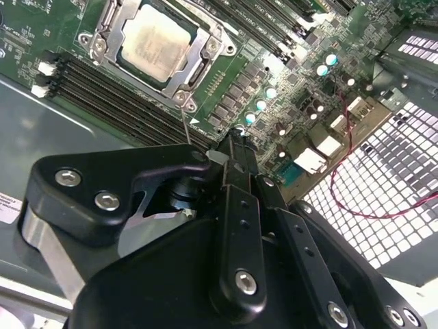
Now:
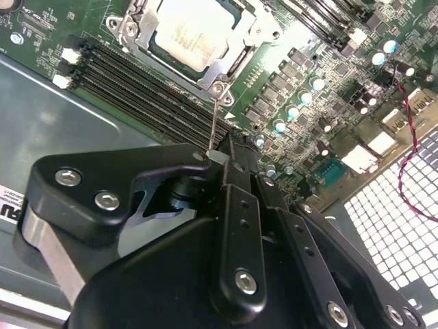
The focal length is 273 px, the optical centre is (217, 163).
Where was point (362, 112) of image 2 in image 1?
[312, 118]
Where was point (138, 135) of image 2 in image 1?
[112, 139]
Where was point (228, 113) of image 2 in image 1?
[193, 119]
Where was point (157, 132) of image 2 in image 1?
[129, 136]
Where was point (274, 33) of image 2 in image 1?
[229, 48]
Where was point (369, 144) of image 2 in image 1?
[318, 147]
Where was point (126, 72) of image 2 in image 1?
[98, 82]
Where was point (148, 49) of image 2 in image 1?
[116, 62]
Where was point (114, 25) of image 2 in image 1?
[86, 41]
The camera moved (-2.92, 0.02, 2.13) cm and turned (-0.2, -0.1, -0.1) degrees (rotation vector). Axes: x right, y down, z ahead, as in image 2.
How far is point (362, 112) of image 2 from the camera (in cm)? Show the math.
Same point in image 1: (312, 118)
Lens distortion: small
With the camera's turn undone = (312, 118) rotated by (0.2, 0.1, 0.1) degrees = (313, 117)
Disparity in x = 313 - 362 = -49 px
Pixels from centre = 313 - 217 = 96 px
Depth = (focal length × move right - pixels from centre × move ahead) / disparity = (273 × (-2.92) - 96 × 2.13) / (-49) = (-797.16 - 204.48) / (-49) = -1001.64 / (-49) = 20.4 cm
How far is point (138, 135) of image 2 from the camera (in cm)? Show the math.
Same point in image 1: (112, 139)
Lens distortion: small
With the camera's turn undone = (112, 139) rotated by (0.2, 0.1, 0.1) degrees = (113, 138)
Disparity in x = 113 - 138 = -25 px
Pixels from centre = 113 - 217 = -104 px
Depth = (focal length × move right - pixels from centre × move ahead) / disparity = (273 × (-2.92) - (-104) × 2.13) / (-25) = (-797.16 - (-221.52)) / (-25) = -575.64 / (-25) = 23.0 cm
